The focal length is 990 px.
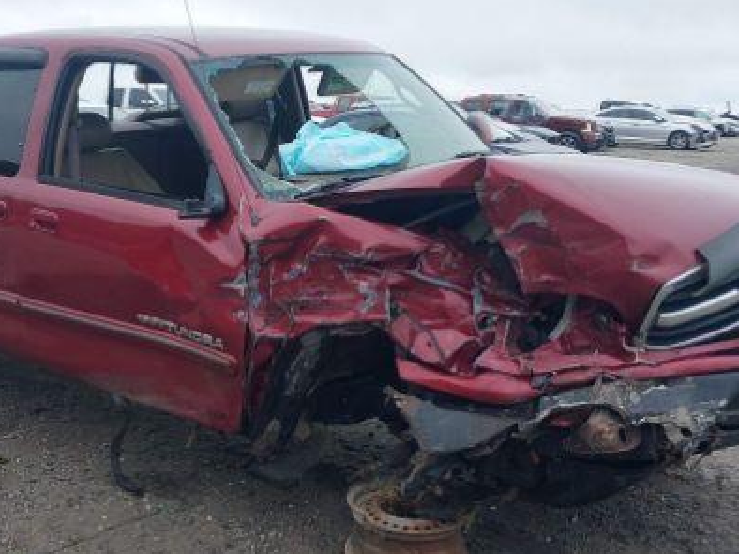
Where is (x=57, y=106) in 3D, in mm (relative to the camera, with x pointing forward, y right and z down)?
(4332, -1391, -762)

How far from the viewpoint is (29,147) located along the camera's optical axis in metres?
4.33

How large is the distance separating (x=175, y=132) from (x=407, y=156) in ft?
4.55

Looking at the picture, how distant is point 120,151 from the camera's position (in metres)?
4.75

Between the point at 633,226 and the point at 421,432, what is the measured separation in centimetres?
90

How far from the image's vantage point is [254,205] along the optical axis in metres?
3.55

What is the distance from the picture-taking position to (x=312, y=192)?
368 centimetres

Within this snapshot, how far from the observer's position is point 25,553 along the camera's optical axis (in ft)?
12.5

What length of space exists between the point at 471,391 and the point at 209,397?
114 centimetres

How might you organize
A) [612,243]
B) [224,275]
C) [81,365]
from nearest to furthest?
[612,243] < [224,275] < [81,365]

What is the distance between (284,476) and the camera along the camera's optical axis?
3.85 metres

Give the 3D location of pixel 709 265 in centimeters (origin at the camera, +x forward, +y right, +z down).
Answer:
(303, 100, -3)

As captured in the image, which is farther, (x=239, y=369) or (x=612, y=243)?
(x=239, y=369)

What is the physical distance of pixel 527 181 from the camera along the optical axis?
3156 mm

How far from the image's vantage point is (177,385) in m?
3.83

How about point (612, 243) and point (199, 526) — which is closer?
point (612, 243)

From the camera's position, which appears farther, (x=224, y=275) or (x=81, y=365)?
(x=81, y=365)

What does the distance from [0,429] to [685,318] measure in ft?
11.7

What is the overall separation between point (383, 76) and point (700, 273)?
222 centimetres

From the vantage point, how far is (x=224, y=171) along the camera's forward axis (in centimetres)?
369

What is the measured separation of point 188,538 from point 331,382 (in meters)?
0.94

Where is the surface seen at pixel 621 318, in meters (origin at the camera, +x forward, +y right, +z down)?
(3.07, 0.76, 0.13)

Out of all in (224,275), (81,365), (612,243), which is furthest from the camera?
(81,365)
